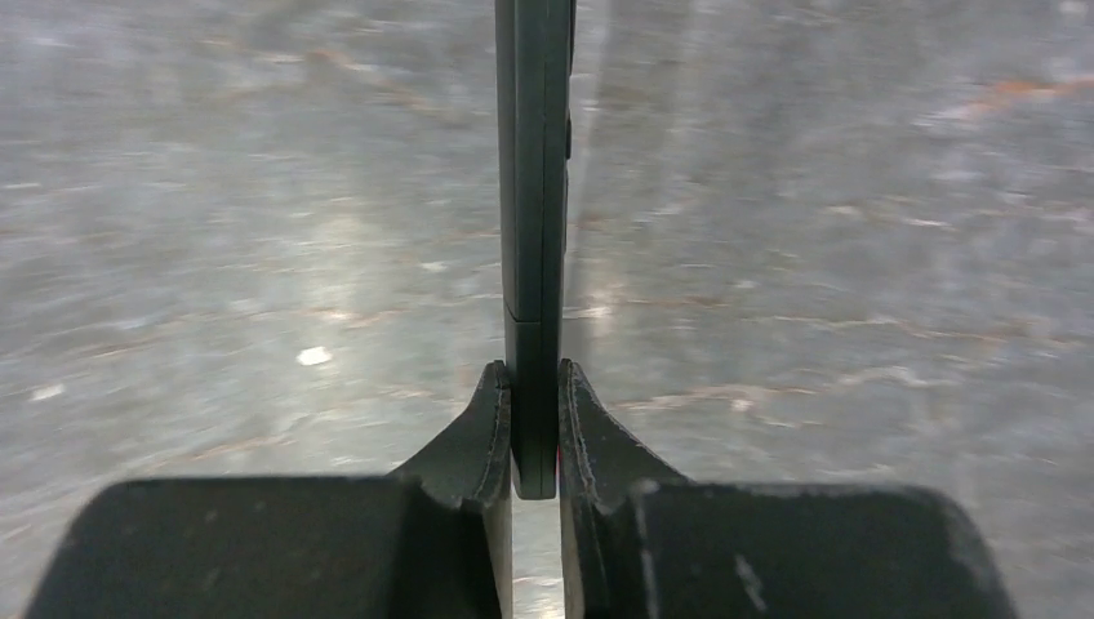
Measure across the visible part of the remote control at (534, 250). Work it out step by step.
Actual size ≈ 1.2 cm
Endpoints: (502, 250), (564, 250)
Size in the image = 564 - 502 = 62 px
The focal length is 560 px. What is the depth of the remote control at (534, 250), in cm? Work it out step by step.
Depth = focal length · actual size / size in the image = 560 · 1.2 / 62 = 10.8 cm
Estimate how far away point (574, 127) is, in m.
0.189
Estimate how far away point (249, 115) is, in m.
0.186
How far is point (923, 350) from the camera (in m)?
0.206
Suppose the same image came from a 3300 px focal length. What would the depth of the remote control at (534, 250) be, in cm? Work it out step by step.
Depth = focal length · actual size / size in the image = 3300 · 1.2 / 62 = 63.9 cm
